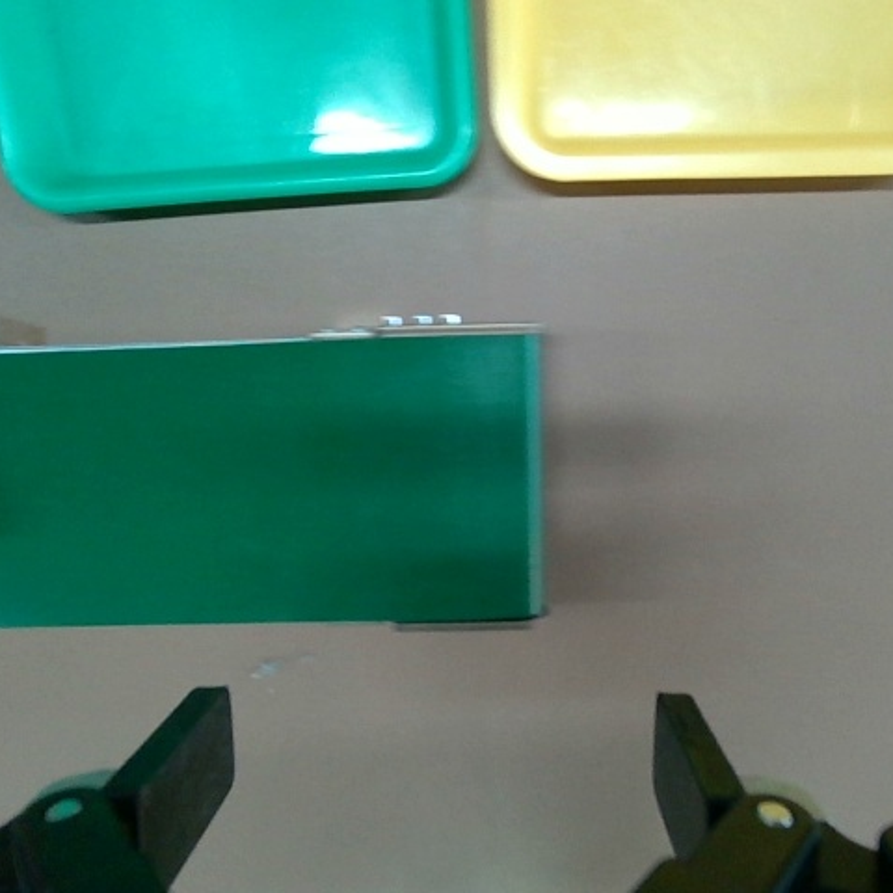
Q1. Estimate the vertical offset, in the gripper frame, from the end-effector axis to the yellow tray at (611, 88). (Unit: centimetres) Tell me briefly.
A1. Move 23 cm up.

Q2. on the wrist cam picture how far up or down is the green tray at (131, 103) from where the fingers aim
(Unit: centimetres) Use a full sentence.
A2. On the wrist cam picture, the green tray at (131, 103) is away from where the fingers aim, vertically, by 22 cm up.

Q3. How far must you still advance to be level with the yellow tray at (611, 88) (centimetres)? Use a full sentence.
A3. To be level with the yellow tray at (611, 88), the gripper must still advance 25 cm.

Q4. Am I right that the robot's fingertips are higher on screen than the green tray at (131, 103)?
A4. No.

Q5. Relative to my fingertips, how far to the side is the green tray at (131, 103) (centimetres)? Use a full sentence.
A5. The left/right displacement of the green tray at (131, 103) relative to the tool tip is 19 cm left.

